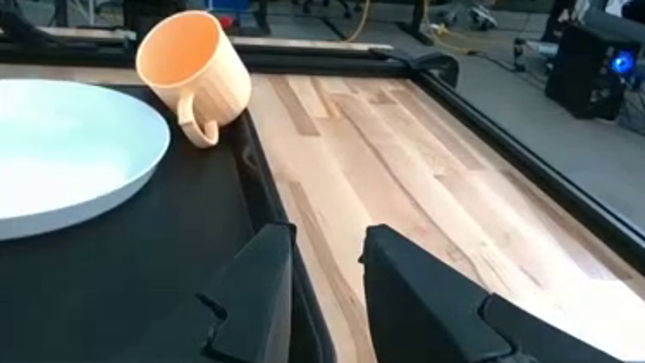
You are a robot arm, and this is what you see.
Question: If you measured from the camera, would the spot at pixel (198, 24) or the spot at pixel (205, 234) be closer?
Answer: The spot at pixel (205, 234).

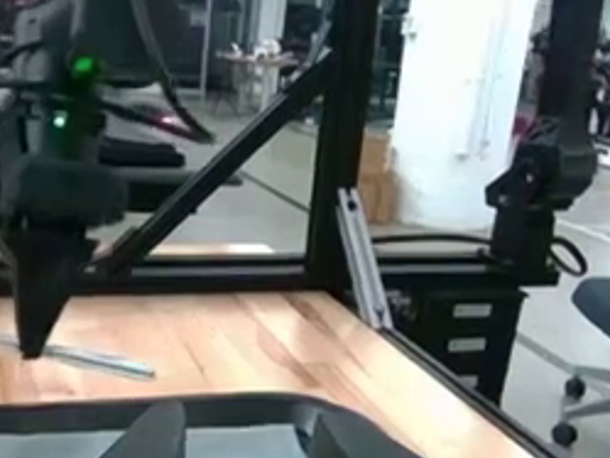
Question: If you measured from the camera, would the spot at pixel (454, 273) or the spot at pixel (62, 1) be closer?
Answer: The spot at pixel (62, 1).

